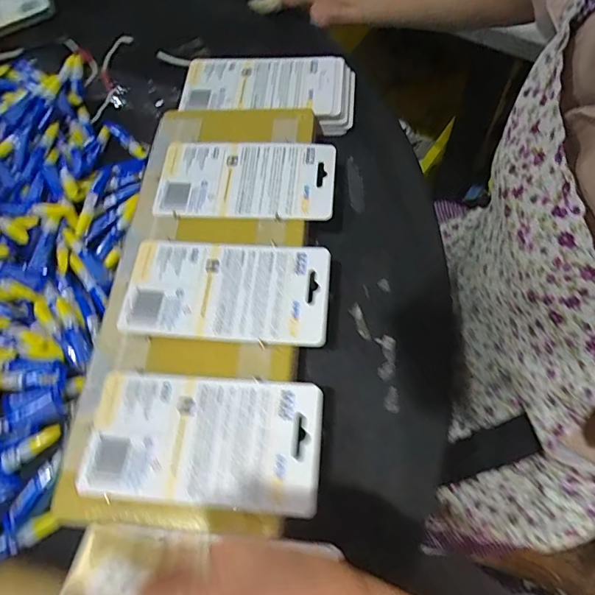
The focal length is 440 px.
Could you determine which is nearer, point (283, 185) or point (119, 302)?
point (119, 302)

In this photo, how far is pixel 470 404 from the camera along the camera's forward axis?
1.223 ft

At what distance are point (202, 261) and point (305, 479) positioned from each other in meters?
0.20

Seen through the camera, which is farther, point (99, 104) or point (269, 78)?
point (99, 104)

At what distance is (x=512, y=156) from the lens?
0.25 metres

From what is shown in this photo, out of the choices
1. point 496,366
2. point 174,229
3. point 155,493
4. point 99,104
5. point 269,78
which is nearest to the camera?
point 155,493

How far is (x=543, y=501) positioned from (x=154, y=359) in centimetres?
32.6

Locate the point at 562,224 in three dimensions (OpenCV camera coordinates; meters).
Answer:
(0.127, -0.035, 0.211)

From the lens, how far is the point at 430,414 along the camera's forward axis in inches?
14.16

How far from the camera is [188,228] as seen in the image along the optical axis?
0.41m

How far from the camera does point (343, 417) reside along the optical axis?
0.36 metres

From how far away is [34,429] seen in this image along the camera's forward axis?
0.37 meters

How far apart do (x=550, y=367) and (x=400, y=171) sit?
280mm

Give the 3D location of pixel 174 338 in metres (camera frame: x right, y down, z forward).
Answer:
(-0.100, 0.033, 0.357)

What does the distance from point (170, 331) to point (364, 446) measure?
0.18 m

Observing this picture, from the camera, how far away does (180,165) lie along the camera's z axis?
0.44 meters

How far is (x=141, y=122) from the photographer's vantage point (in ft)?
1.85

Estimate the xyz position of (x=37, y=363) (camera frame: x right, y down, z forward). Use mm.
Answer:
(-234, 59, 395)

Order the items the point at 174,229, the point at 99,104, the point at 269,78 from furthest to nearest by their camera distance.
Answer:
the point at 99,104, the point at 269,78, the point at 174,229

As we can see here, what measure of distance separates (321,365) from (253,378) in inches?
2.68

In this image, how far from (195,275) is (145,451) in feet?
0.48

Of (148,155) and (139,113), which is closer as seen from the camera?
(148,155)

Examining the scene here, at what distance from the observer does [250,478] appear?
0.31m
